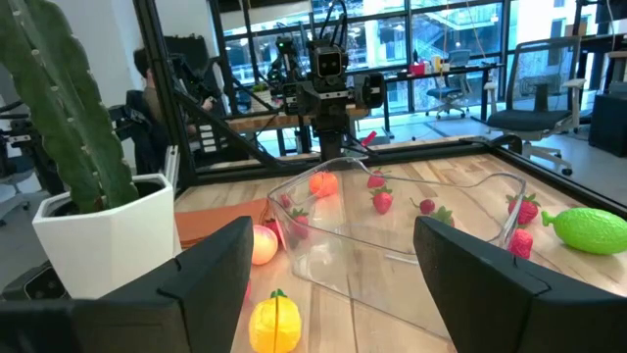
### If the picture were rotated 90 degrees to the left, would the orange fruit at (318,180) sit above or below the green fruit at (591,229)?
below

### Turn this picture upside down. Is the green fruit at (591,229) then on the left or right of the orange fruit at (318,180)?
left

